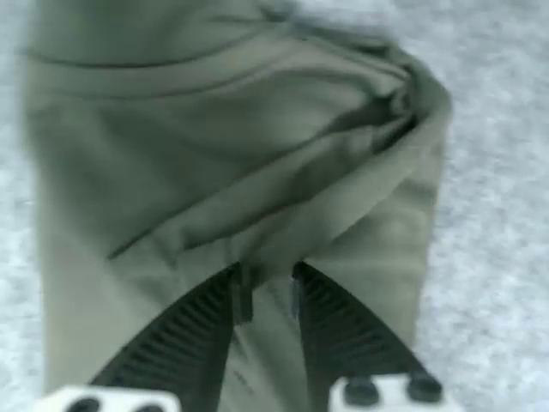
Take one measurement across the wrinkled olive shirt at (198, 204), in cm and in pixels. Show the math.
Physical size ≈ 13.5 cm
Edge pixels: (37, 201), (433, 209)
Size in the image = sqrt((433 - 37)^2 + (209 - 201)^2) = 396 px
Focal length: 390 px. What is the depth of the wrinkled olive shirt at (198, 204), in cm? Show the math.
Depth = focal length * physical size / size in the image = 390 * 13.5 / 396 = 13.3 cm
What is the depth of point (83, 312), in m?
0.147
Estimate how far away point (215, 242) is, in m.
0.132
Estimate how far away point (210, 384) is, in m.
0.093
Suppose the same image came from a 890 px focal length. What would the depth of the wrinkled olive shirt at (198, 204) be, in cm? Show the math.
Depth = focal length * physical size / size in the image = 890 * 13.5 / 396 = 30.3 cm
